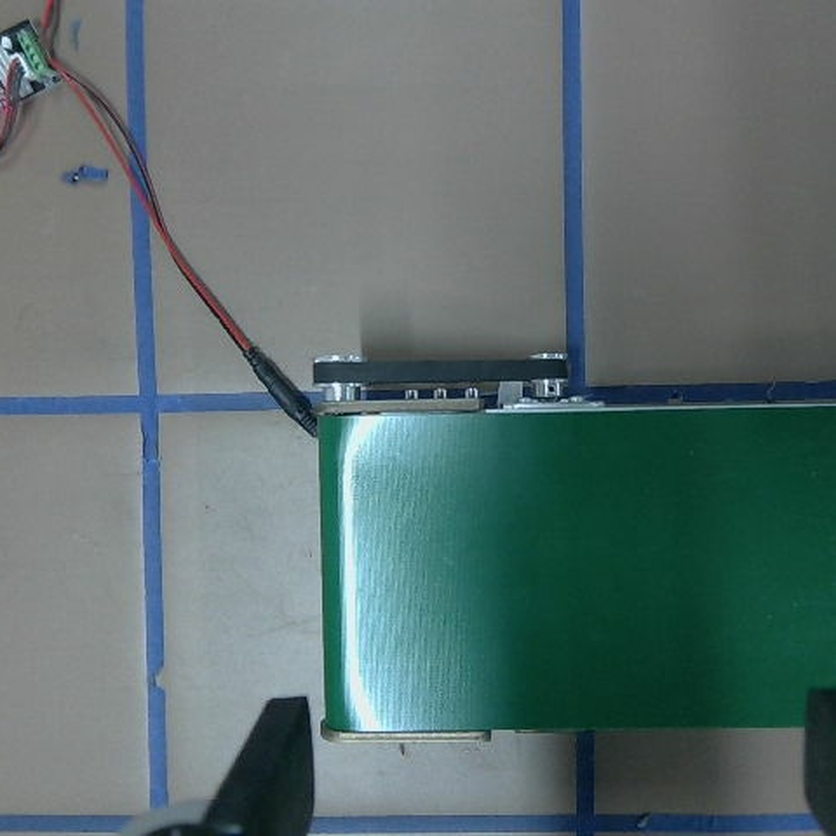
[request] Distance the end effector must still advance to draw even with the black connector? Use mm. Roughly is fine. Reply in plain English.
[reply] About 288 millimetres, forward only.
[request] Sideways, where's the black connector compared to the fingertips? Use mm. Roughly is fine. Reply in plain English.
[reply] Roughly 125 millimetres left for the black connector.
[request] Say whether I should move up or down, in my camera's view, to point at the black connector. Reply in plain English.
[reply] Shift up.
